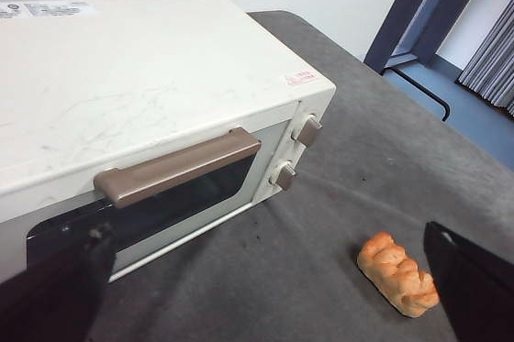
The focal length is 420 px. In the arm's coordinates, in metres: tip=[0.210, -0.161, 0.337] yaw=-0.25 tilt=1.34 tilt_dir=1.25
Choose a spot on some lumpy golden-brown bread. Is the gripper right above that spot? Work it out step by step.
Lumpy golden-brown bread: pixel (396, 273)
Spot straight below the gripper: below the image
Error right in the image: about 0.233 m
Error up in the image: about 0.236 m
Image right, in the arm's axes = (cos(yaw), sin(yaw)) = (cos(-0.25), sin(-0.25)) = (0.969, -0.247)
Image up, in the arm's axes = (-sin(yaw), cos(yaw)) = (0.247, 0.969)
Move = error right * image right + error up * image up = 0.233 * (0.969, -0.247) + 0.236 * (0.247, 0.969) = (0.284, 0.171) m
New position = tip + move = (0.210, -0.161) + (0.284, 0.171) = (0.494, 0.010) m
Length of the move = sqrt(0.284^2 + 0.171^2) = 0.332 m
Lined up (within 0.02 m)? 0.332 >= 0.02, so no
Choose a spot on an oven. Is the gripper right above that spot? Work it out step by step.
Oven: pixel (137, 91)
Spot straight below the gripper: below the image
Error right in the image: about -0.085 m
Error up in the image: about 0.213 m
Image right, in the arm's axes = (cos(yaw), sin(yaw)) = (cos(-0.25), sin(-0.25)) = (0.969, -0.247)
Image up, in the arm's axes = (-sin(yaw), cos(yaw)) = (0.247, 0.969)
Move = error right * image right + error up * image up = -0.085 * (0.969, -0.247) + 0.213 * (0.247, 0.969) = (-0.030, 0.227) m
New position = tip + move = (0.210, -0.161) + (-0.030, 0.227) = (0.180, 0.066) m
Length of the move = sqrt((-0.030)^2 + 0.227^2) = 0.229 m
Lined up (within 0.02 m)? 0.229 >= 0.02, so no
